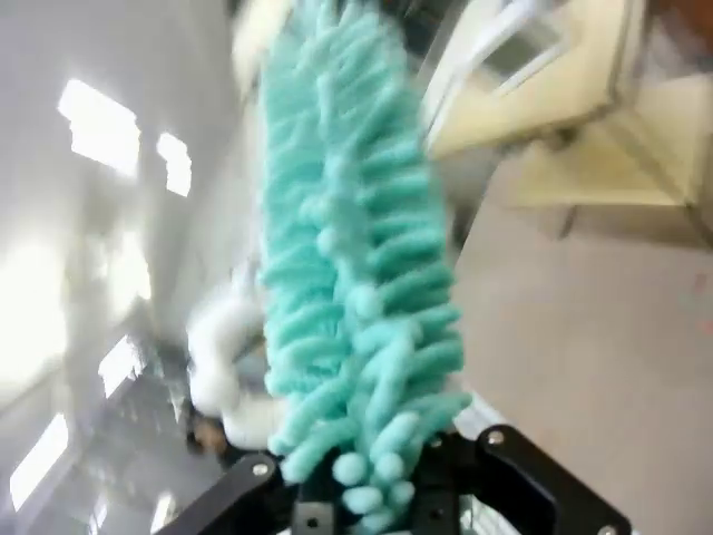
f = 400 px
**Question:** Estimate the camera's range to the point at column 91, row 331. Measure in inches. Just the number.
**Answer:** 120.0

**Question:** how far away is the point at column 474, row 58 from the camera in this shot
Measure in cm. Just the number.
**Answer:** 41.9

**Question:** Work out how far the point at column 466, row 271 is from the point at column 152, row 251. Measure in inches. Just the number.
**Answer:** 147.6

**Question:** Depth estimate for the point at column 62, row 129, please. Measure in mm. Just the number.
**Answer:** 1629

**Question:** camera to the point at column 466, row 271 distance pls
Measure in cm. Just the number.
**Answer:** 108.5

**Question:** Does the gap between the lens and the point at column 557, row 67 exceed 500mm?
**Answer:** No.

